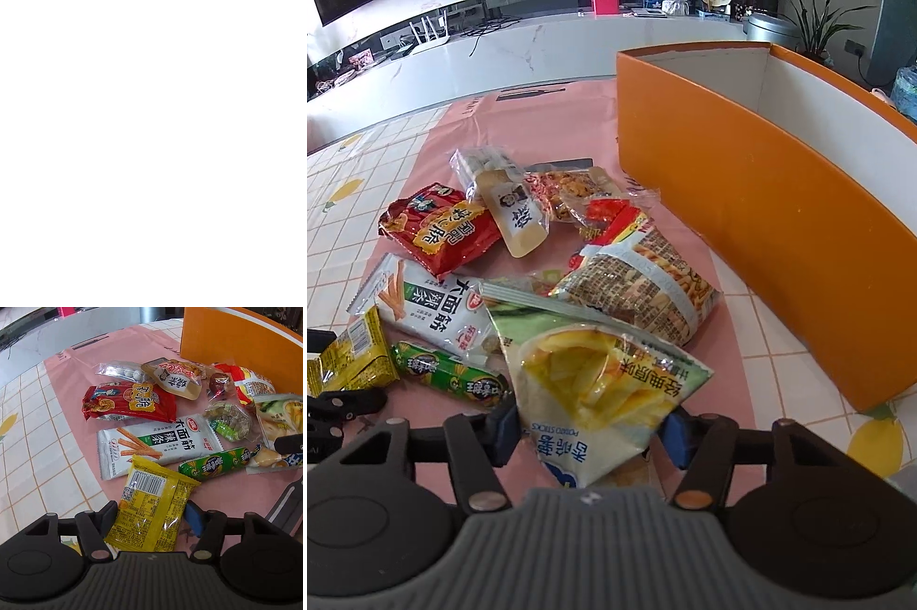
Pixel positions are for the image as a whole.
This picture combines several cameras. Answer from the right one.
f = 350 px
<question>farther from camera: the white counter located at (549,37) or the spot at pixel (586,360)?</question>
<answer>The white counter located at (549,37)</answer>
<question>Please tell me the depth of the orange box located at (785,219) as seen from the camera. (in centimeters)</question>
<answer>16.8 centimeters</answer>
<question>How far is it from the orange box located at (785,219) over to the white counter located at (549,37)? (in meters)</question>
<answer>1.573 meters</answer>
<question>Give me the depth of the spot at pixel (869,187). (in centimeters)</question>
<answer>26.9 centimeters</answer>
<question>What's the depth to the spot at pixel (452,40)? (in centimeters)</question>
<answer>115.4 centimeters</answer>
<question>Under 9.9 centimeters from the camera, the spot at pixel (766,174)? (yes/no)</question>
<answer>No</answer>
